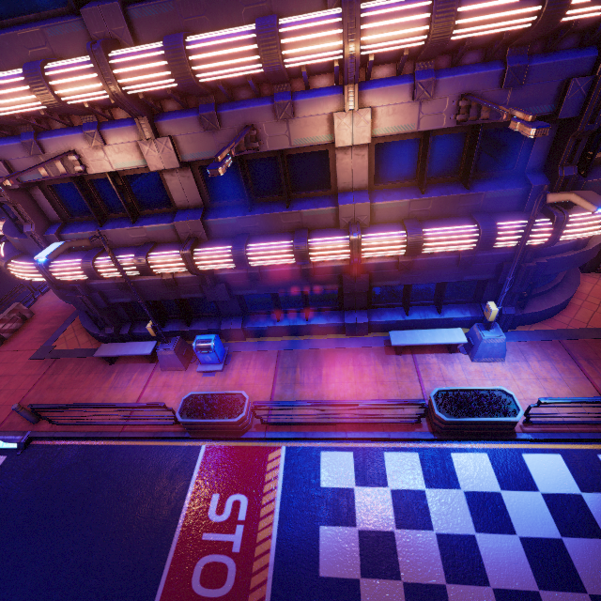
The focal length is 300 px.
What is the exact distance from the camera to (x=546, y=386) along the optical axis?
9.31m

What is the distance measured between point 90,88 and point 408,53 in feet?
21.8

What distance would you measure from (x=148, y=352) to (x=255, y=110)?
9346 mm

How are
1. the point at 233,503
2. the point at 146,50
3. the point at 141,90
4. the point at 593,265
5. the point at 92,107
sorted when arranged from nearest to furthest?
the point at 146,50 → the point at 141,90 → the point at 92,107 → the point at 233,503 → the point at 593,265

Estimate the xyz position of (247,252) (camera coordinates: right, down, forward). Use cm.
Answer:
(-157, -143, 888)

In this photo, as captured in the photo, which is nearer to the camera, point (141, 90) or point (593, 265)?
point (141, 90)

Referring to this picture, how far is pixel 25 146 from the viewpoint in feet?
26.2

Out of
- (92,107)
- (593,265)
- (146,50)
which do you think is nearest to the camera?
(146,50)

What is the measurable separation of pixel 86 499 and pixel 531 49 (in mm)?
15870

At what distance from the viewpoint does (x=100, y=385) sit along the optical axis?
1176 centimetres

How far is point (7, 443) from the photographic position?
10.4 metres

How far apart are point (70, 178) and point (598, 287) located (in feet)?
63.1

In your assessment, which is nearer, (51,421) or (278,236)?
(278,236)

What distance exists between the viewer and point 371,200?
28.0ft

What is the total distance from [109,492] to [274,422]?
5.19 m

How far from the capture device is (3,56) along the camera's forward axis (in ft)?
22.4

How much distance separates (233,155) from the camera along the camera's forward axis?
578 cm

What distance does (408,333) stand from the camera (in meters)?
10.7

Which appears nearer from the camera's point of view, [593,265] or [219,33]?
[219,33]

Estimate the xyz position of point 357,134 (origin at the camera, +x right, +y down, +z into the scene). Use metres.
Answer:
(1.37, -4.01, 7.27)

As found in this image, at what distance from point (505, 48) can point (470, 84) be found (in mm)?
844

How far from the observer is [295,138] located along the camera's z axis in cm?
754

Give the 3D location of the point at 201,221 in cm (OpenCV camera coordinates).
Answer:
(-300, -241, 911)
